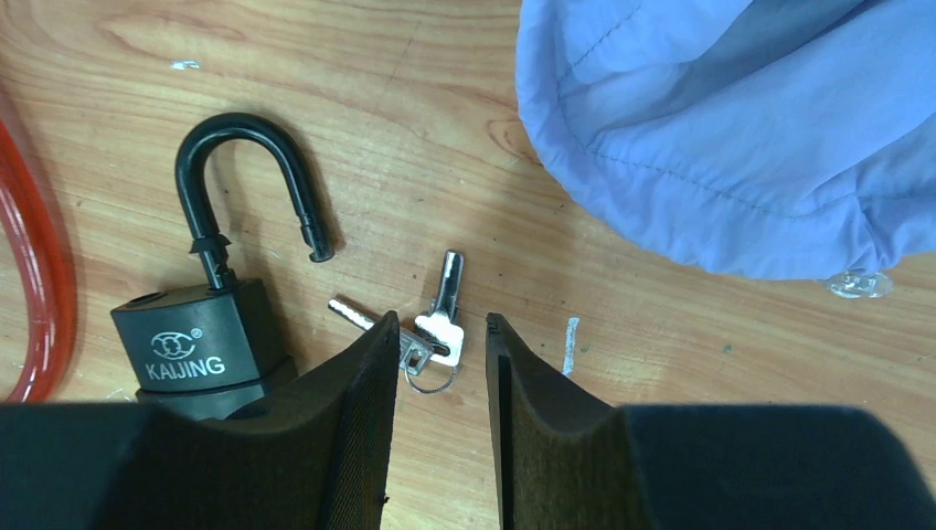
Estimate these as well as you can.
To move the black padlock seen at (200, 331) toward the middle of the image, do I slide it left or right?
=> Right
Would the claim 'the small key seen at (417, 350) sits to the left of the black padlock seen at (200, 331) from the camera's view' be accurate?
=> No
